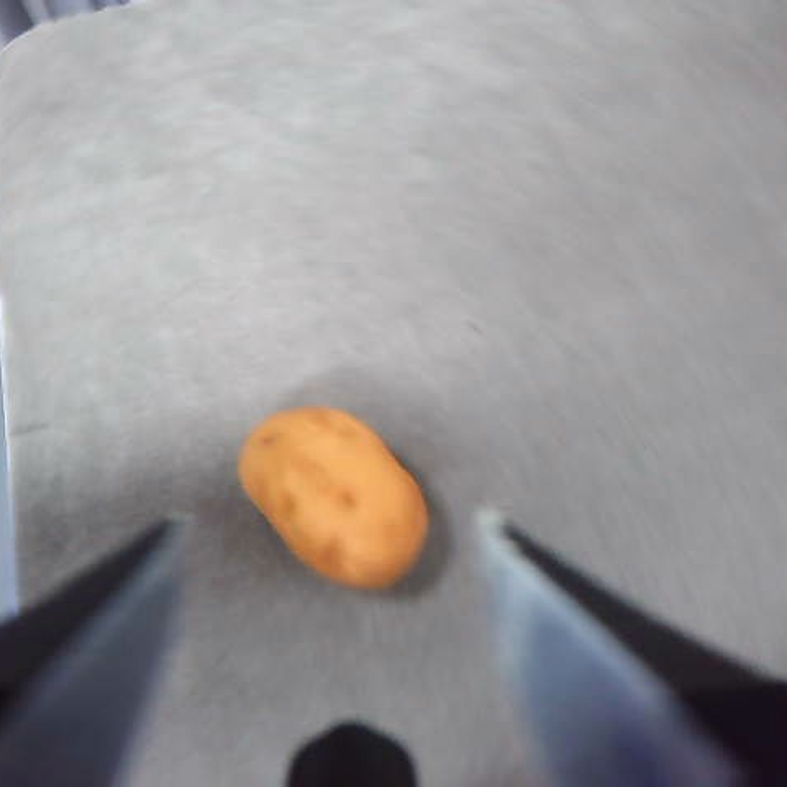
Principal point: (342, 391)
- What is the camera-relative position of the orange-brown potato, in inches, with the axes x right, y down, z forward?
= (-0.1, 1.6, 11.7)
